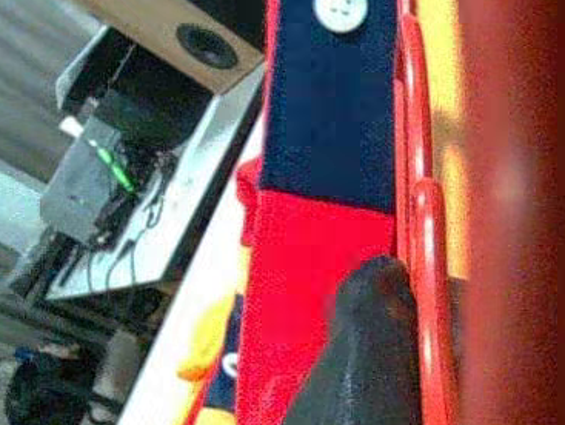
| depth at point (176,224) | 96 cm |
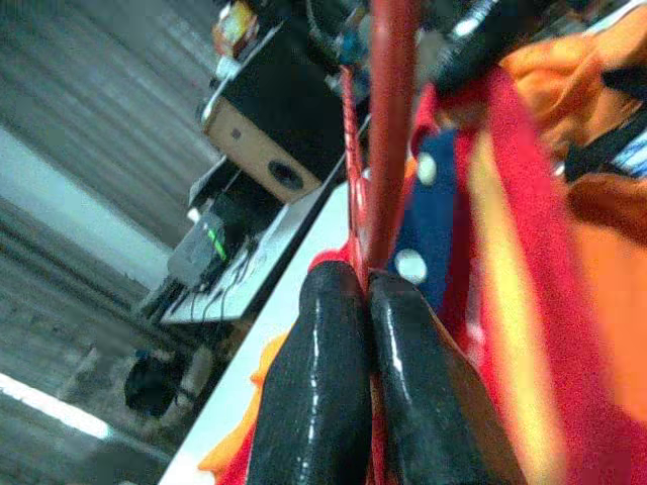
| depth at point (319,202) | 103 cm |
